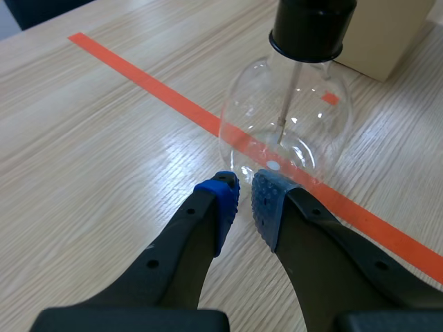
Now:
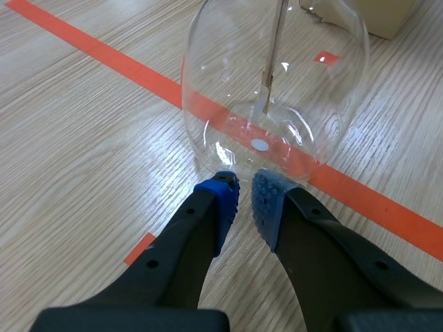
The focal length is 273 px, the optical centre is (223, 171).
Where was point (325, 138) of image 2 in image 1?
[324, 162]
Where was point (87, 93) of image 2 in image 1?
[139, 117]
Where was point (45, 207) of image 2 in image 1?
[113, 205]
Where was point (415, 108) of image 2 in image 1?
[397, 142]
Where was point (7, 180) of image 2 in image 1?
[83, 183]
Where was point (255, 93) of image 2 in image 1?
[272, 124]
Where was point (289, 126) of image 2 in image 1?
[296, 151]
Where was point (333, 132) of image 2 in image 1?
[330, 158]
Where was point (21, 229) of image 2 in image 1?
[97, 220]
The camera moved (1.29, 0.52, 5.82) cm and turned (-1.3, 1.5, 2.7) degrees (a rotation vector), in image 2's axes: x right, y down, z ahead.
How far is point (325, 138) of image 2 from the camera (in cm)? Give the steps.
Same point in image 1: (324, 162)
Lens distortion: small
Without the rotation = (324, 162) rotated by (1.3, -1.5, -2.7) degrees = (315, 151)
Shift in y = 151 - 138 = 13 px
Pixels from centre = 151 - 171 = -20 px
Depth = (focal length * move down - pixels from centre * move ahead) / shift = (273 * 0.52 - (-20) * 5.82) / 13 = (141.96 - (-116.4)) / 13 = 258.36 / 13 = 19.9 cm
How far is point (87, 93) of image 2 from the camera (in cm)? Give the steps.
Same point in image 1: (139, 117)
Lens distortion: small
Without the rotation = (139, 117) rotated by (1.3, -1.5, -2.7) degrees = (128, 114)
Shift in x = 128 - 87 = 41 px
Pixels from centre = 128 - 223 = -95 px
Depth = (focal length * move right - pixels from centre * move ahead) / shift = (273 * 1.29 - (-95) * 5.82) / 41 = (352.17 - (-552.9)) / 41 = 905.07 / 41 = 22.1 cm
